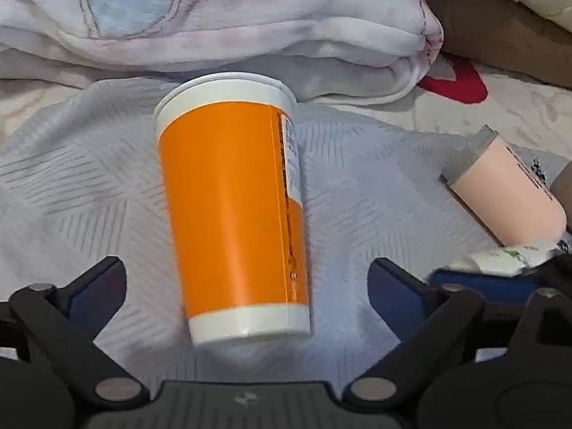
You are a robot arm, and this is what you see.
Moving the orange paper cup toward the pink bottle: is that a move to the left or to the right in this view? right
Is the orange paper cup thinner than 90 mm in width? yes
